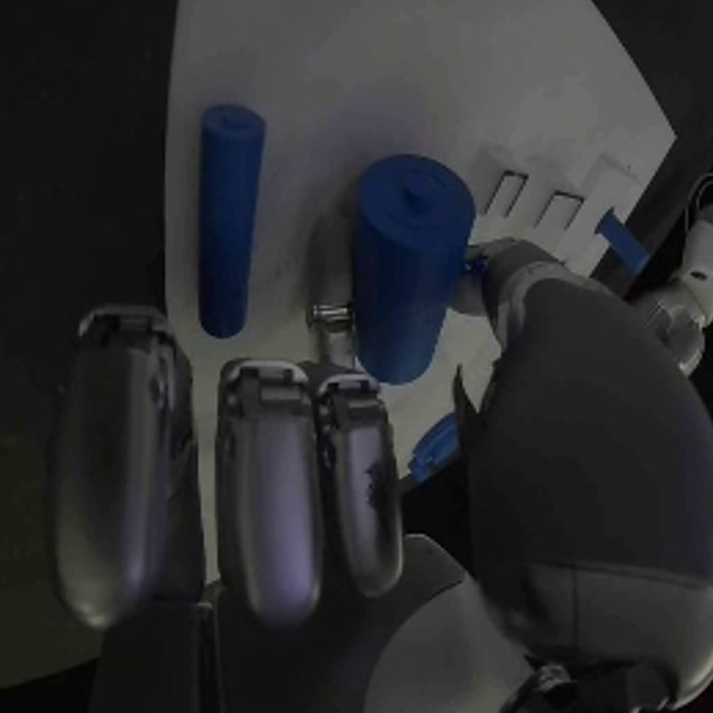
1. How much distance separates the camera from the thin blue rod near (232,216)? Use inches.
Close to 3.2 inches.
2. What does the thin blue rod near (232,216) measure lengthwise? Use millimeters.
Probably 52 millimeters.
